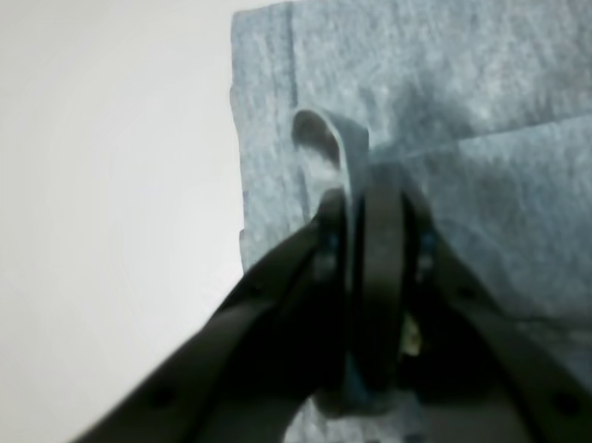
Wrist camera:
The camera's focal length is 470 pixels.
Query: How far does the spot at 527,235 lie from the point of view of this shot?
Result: approximately 124 mm
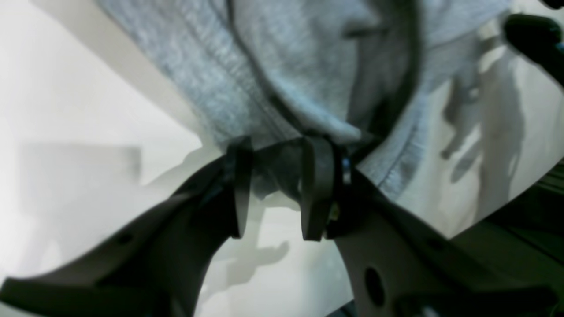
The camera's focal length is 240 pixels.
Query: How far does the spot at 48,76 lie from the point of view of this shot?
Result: approximately 88 mm
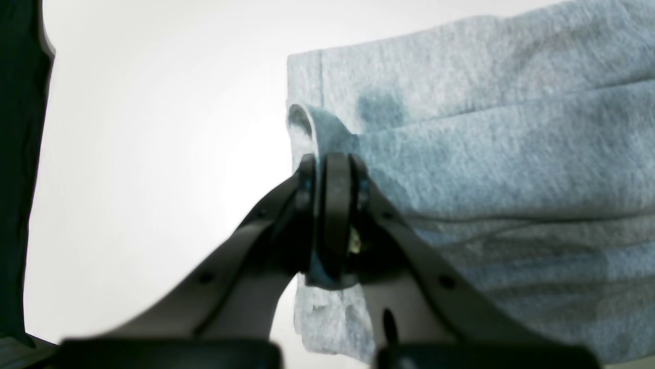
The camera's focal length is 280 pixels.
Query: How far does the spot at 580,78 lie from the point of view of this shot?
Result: approximately 135 mm
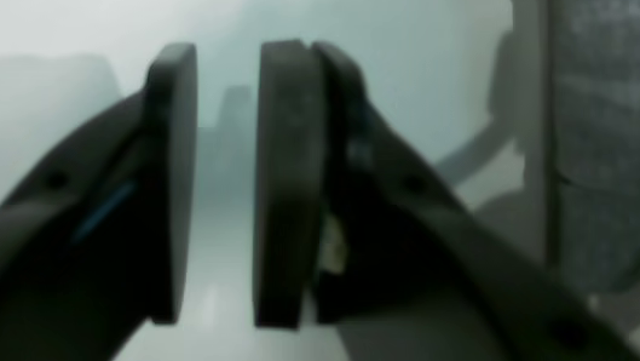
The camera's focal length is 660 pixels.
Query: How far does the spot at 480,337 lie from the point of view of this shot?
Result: approximately 68 mm
